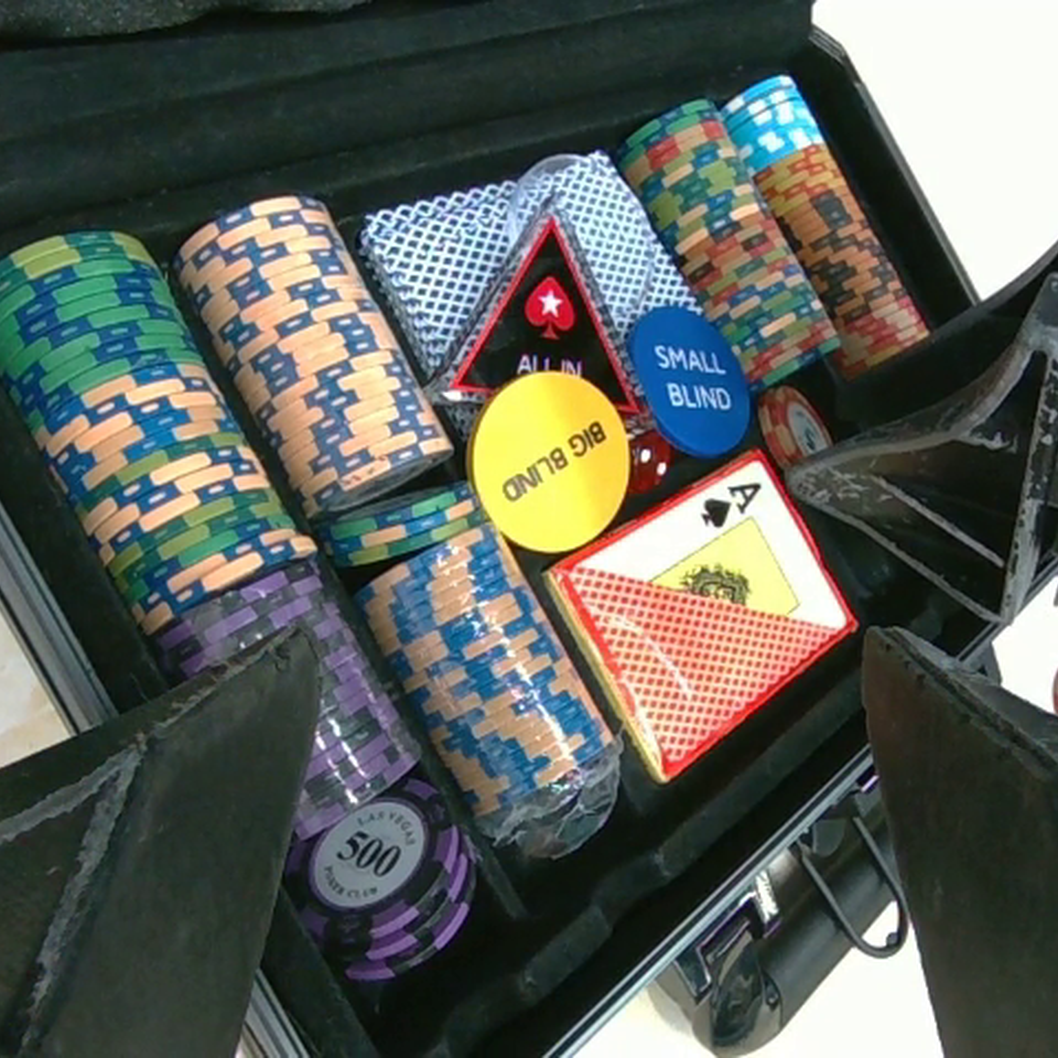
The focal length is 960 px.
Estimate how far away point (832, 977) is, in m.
0.299
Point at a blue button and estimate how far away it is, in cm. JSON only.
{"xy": [686, 362], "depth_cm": 29.0}
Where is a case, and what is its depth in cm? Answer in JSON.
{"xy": [49, 115], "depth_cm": 18.3}
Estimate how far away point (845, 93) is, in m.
0.348
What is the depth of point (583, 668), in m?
0.254
